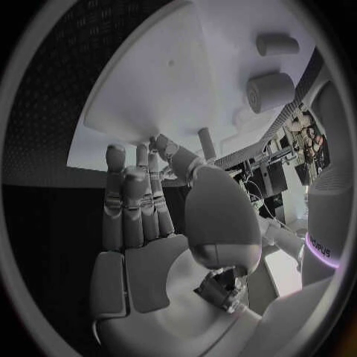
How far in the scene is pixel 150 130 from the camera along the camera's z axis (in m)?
0.112

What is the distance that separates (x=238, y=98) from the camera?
10.5 cm

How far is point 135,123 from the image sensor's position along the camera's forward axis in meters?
0.093

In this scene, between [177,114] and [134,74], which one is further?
[177,114]

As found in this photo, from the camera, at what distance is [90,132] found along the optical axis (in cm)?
8.5

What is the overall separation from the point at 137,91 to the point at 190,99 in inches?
2.01

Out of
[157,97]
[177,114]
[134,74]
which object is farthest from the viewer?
[177,114]

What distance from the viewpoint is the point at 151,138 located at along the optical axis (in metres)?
0.123

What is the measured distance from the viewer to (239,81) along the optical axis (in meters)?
0.080

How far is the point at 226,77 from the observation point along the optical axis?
0.075 metres

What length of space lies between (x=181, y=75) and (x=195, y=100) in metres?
0.032

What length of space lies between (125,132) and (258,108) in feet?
0.508

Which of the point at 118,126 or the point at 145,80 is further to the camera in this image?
the point at 118,126

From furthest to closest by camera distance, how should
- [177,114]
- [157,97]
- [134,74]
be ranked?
[177,114] → [157,97] → [134,74]

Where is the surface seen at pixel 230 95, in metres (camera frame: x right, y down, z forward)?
(0.069, -0.083, 0.099)

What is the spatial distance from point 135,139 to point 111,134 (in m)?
0.031

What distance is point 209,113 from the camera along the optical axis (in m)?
0.114

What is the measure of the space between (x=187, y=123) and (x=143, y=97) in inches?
2.58

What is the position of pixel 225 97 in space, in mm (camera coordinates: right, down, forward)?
(62, -81, 100)

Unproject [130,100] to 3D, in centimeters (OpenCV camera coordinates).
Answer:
(-3.7, -5.1, 6.7)

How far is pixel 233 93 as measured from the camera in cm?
9.7

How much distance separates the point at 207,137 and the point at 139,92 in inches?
3.97
